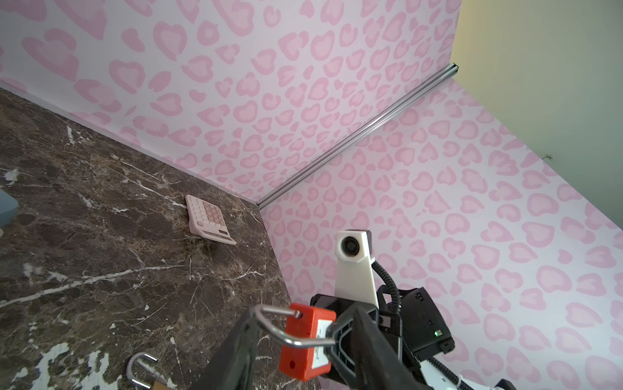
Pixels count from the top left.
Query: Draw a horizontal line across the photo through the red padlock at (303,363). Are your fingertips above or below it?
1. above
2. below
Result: 1
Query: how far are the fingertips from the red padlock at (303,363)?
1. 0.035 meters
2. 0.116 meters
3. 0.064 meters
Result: 3
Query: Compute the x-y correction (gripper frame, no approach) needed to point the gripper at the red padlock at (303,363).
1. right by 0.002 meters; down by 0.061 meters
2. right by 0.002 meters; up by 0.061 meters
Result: 1
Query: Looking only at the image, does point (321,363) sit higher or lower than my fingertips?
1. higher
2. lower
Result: 2
